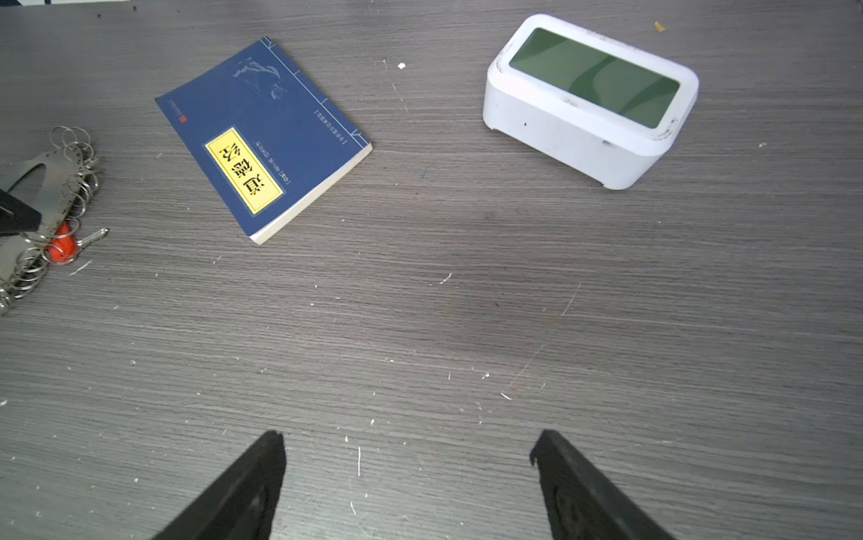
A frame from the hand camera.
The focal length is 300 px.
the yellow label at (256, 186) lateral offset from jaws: Left: 13 centimeters
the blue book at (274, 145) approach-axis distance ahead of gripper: 24 centimeters
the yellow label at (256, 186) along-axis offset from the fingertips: 21 centimeters
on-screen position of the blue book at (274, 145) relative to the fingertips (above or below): Above
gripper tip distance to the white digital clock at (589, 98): 24 centimeters
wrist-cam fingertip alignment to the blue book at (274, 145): Left: 12 centimeters, up: 6 centimeters
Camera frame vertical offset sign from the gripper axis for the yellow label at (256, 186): Up
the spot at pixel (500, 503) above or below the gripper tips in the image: Below
